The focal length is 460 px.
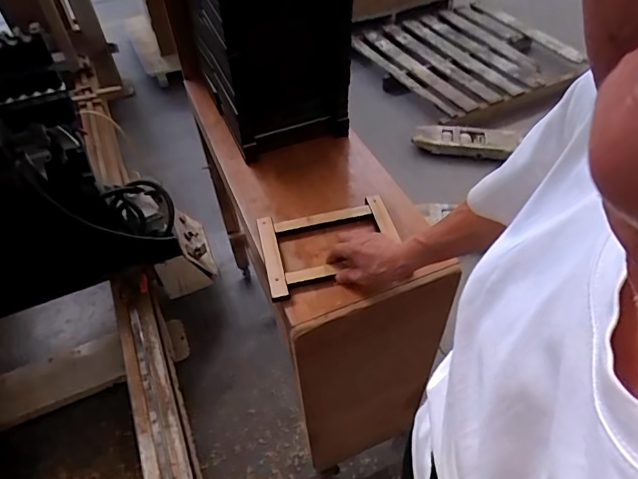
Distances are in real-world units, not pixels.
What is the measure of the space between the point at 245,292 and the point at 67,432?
2.522 ft

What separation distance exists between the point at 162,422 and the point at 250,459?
38.1cm

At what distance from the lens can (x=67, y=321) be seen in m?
1.82

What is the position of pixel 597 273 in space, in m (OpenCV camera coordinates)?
(0.126, 0.015, 0.209)

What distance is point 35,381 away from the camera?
159.0cm

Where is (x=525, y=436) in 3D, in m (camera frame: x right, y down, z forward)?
(0.116, 0.110, 0.258)

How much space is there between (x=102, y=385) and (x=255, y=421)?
577 mm

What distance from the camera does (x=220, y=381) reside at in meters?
1.64

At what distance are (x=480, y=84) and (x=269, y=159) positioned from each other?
208.9 centimetres

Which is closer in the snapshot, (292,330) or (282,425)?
(292,330)

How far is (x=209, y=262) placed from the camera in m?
1.74

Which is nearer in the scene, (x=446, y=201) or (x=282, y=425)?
(x=282, y=425)

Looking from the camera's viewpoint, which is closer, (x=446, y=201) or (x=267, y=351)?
(x=267, y=351)

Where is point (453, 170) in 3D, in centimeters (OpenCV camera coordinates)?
(63.5, -32.4, 217.4)

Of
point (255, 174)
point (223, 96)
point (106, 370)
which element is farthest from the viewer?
point (106, 370)

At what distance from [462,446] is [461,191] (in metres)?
1.86

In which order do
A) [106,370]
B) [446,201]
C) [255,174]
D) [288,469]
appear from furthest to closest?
[446,201], [106,370], [288,469], [255,174]

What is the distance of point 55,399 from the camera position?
5.246ft

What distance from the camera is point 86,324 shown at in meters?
1.88

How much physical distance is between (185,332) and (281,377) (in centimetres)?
41.2

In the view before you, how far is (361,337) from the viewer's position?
0.81 m

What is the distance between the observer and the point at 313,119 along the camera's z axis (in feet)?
3.31

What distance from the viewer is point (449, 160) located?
2287 millimetres
